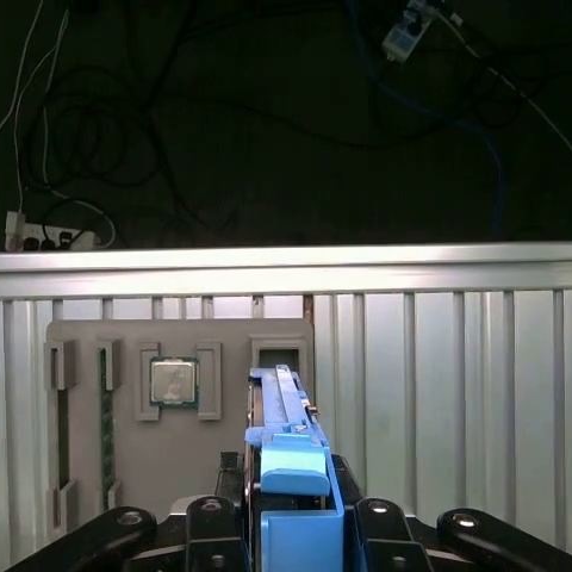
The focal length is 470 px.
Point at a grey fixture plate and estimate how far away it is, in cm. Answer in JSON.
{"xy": [176, 458], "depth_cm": 36.6}
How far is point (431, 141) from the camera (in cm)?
121.6
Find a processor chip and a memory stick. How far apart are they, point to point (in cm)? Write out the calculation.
Processor chip: at (173, 381), depth ≈ 35.4 cm
Memory stick: at (107, 417), depth ≈ 35.7 cm
Difference in the image plane ≈ 5.8 cm
Depth difference = 35.7 − 35.4 = 0.3 cm
Distance = √(difference in the image plane² + depth difference²) = √(5.8² + 0.3²) = 5.8 cm
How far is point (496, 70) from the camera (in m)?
1.209
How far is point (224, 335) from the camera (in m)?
0.364
